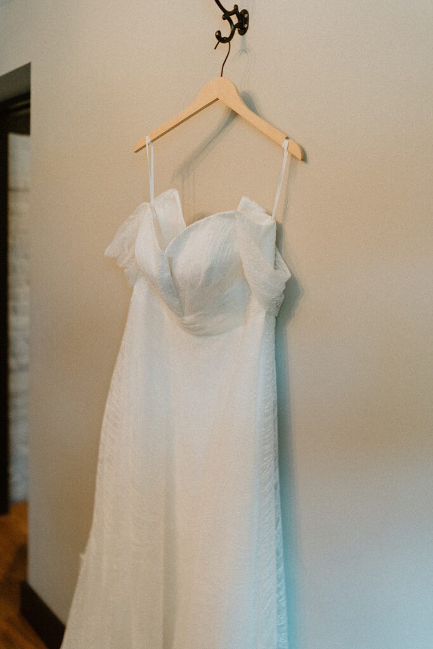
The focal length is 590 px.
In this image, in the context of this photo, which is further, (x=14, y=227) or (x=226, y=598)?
(x=14, y=227)

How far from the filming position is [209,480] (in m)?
1.18

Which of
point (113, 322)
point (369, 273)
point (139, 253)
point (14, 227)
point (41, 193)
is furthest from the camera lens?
point (14, 227)

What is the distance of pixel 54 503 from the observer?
2.03 metres

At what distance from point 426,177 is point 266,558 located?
2.45ft

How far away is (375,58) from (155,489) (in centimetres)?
99

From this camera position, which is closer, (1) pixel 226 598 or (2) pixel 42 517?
(1) pixel 226 598

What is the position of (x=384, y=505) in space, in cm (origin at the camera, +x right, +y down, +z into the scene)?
(30, 32, 103)

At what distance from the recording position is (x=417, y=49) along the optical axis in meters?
0.94

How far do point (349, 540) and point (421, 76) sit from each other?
2.68 feet

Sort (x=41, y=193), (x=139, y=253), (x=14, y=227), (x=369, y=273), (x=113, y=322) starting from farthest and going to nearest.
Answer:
(x=14, y=227) → (x=41, y=193) → (x=113, y=322) → (x=139, y=253) → (x=369, y=273)

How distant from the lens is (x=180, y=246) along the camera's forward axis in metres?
1.22

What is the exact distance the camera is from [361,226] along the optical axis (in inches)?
41.1

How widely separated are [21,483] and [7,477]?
0.13 metres

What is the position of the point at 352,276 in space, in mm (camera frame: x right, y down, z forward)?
(247, -88, 1061)

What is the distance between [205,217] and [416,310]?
20.8 inches

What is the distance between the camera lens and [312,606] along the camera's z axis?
116 centimetres

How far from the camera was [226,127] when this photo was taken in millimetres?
1298

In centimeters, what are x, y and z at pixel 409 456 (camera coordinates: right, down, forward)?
(32, 22, 99)

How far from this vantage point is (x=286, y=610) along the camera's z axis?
1.19 metres

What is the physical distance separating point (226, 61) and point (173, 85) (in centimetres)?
20

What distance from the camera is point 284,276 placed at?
3.70ft

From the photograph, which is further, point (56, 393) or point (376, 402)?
point (56, 393)
